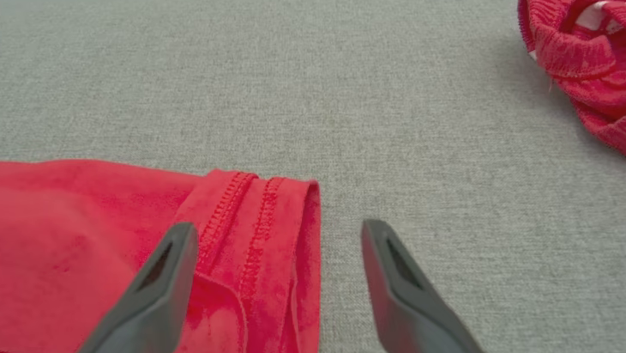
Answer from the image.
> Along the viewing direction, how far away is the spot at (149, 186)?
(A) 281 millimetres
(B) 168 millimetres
B
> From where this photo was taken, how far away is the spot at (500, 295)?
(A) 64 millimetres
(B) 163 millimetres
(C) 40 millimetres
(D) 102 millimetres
B
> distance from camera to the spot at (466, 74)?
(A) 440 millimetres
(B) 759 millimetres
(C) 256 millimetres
C
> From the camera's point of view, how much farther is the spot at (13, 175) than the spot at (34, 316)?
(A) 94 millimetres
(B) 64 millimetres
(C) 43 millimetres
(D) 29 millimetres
C
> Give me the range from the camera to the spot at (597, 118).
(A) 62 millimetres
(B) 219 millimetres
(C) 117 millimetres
B
